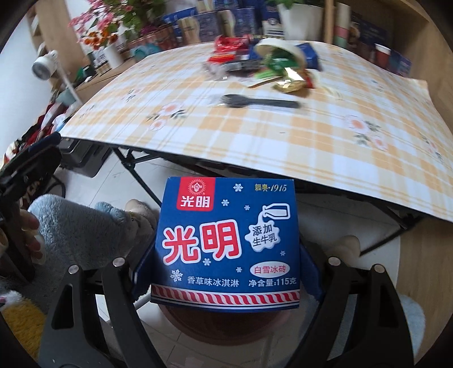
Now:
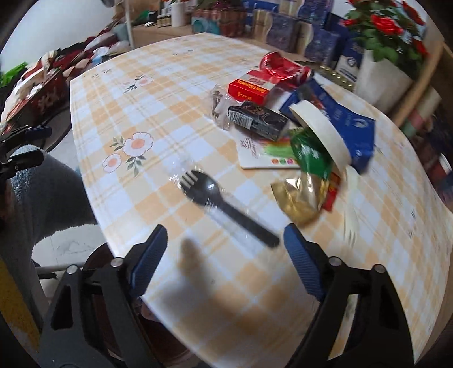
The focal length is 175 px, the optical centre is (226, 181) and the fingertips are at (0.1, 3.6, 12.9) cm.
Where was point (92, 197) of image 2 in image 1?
[155, 146]
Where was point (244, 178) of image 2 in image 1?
[255, 90]
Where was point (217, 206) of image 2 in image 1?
[251, 103]
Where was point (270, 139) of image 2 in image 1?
[255, 68]
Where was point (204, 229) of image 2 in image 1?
[253, 114]
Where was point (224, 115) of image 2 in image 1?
[220, 71]
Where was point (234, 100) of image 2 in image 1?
[219, 63]
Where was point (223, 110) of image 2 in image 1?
[217, 69]
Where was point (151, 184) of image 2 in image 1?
[201, 115]
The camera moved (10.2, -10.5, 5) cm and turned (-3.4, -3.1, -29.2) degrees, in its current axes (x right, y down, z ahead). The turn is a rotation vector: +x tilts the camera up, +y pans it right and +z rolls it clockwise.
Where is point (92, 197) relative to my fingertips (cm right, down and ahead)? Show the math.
In image 1: (155, 146)
Lens distortion: too large to triangulate
Depth ≈ 14.7 cm
Right of the camera ≈ -14.4 cm
Down from the camera ≈ 1.7 cm
From the fingertips = (right, down, depth) - fingertips = (-14.4, 1.7, 14.7) - (0.1, 3.6, 12.9) = (-14.5, -1.9, 1.8) cm
Between the fingers? no
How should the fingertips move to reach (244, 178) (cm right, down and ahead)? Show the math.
In image 1: (255, 90)
Lens distortion: too large to triangulate
Depth ≈ 17.4 cm
Right of the camera = (x - centre x) × depth / focal length = (244 - 226) × 17.4 / 175 = 1.8 cm
Down from the camera = (y - centre y) × depth / focal length = (178 - 181) × 17.4 / 175 = -0.3 cm
From the fingertips = (right, down, depth) - fingertips = (1.8, -0.3, 17.4) - (0.1, 3.6, 12.9) = (1.7, -3.9, 4.5) cm
Between the fingers? no
